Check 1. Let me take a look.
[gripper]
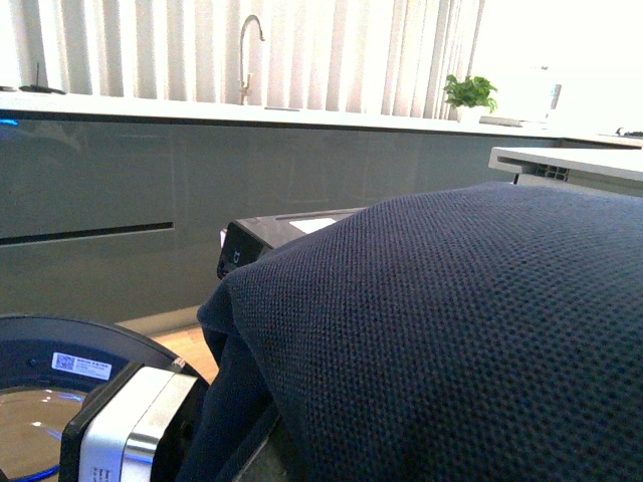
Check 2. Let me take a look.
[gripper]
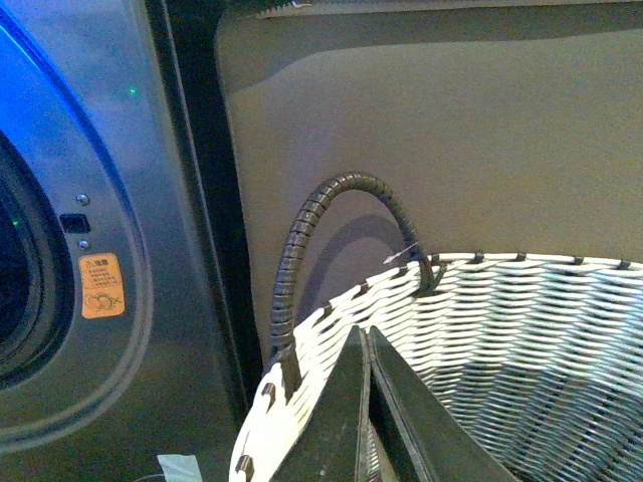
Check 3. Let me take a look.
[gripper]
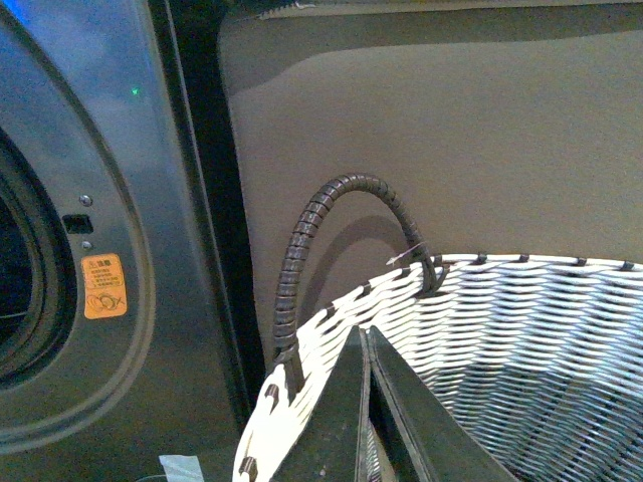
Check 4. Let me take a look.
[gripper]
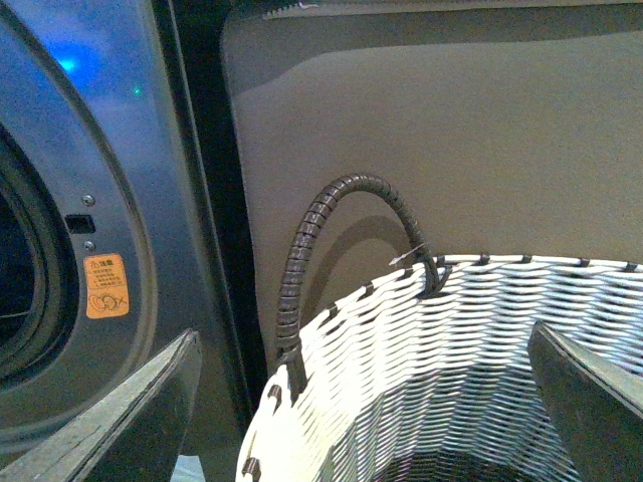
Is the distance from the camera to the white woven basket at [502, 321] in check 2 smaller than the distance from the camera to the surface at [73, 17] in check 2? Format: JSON {"value": false}
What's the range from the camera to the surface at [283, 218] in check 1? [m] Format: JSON {"value_m": 0.622}
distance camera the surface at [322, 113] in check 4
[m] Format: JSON {"value_m": 0.268}
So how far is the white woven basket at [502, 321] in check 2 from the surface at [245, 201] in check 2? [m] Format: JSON {"value_m": 0.233}
